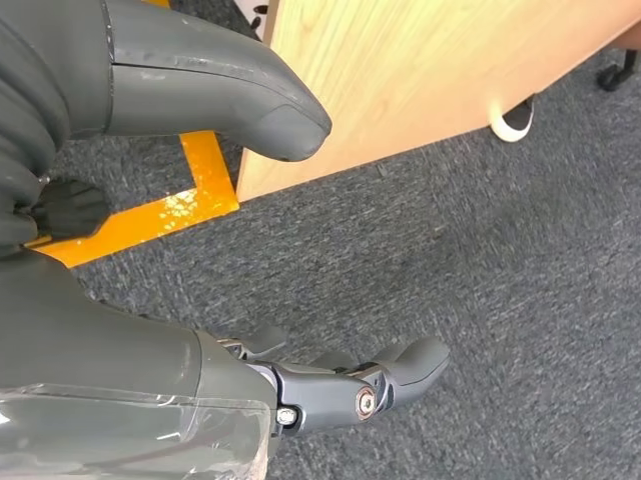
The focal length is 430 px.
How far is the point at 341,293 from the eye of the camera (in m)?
0.760

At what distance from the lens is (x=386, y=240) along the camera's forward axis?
795mm

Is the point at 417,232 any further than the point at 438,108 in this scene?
Yes

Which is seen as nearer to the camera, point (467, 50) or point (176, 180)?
point (467, 50)

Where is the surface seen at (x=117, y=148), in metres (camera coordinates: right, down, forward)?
(-0.338, -0.153, 0.728)

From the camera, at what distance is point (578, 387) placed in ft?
2.660

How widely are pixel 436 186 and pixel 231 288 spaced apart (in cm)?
43.1

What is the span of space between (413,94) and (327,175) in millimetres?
276

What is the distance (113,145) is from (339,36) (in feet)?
1.691

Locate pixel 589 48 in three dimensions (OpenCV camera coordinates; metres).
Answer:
(0.398, -0.283, 0.623)

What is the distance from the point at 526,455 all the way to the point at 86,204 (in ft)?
2.860

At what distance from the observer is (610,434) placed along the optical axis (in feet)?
2.635

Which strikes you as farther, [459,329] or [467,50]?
[459,329]

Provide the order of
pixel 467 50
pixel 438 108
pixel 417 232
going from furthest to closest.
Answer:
pixel 417 232 > pixel 438 108 > pixel 467 50

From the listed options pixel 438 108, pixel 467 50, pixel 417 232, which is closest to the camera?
pixel 467 50

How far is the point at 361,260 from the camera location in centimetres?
77.9

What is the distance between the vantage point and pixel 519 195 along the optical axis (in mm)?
867

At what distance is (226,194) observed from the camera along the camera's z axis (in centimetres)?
75.9

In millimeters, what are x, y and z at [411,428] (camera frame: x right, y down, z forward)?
(158, 328, 736)

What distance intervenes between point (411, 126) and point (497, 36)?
0.747 ft

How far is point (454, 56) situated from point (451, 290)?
44.9 cm

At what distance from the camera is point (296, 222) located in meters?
0.770

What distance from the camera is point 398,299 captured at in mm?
777
